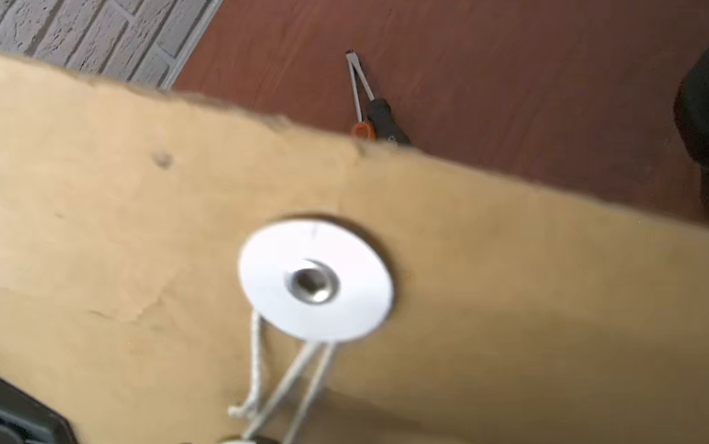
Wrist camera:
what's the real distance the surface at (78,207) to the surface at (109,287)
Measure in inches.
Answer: 0.7 in
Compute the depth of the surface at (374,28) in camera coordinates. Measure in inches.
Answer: 18.7 in
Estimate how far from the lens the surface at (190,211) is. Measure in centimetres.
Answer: 7.1 cm
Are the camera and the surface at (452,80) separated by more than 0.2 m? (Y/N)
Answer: Y
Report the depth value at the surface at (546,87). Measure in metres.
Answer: 0.388 m
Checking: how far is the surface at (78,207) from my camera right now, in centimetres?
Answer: 7.0 cm
